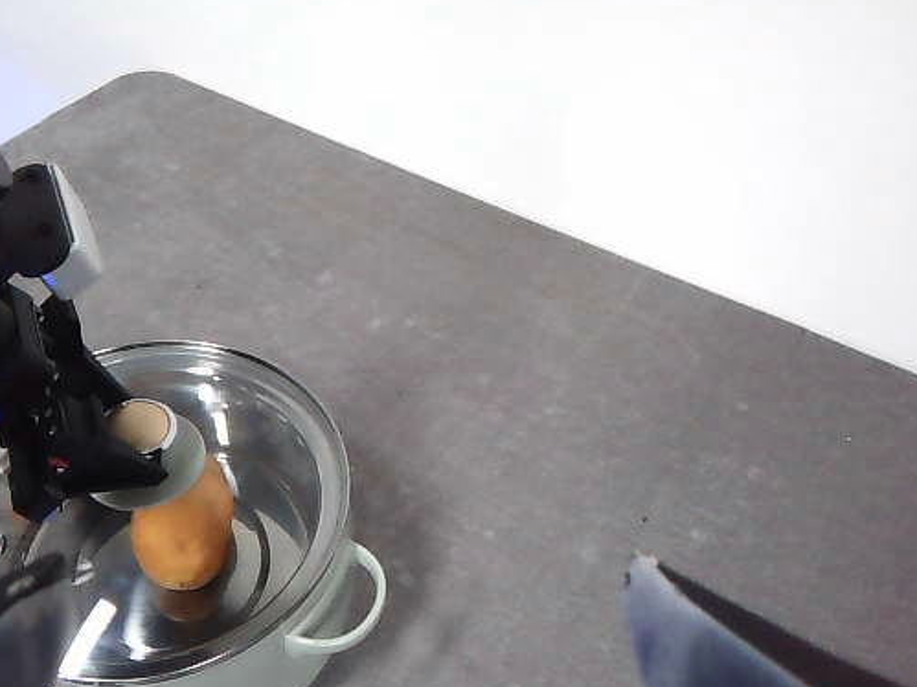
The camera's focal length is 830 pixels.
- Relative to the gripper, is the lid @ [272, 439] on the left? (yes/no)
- Yes
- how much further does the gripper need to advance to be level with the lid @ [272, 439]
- 15.8 in
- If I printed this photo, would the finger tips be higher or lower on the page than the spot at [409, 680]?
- Higher
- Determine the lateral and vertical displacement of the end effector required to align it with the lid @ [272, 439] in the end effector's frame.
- Left by 2.0 in / down by 5.8 in
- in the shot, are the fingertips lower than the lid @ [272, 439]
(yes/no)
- Yes
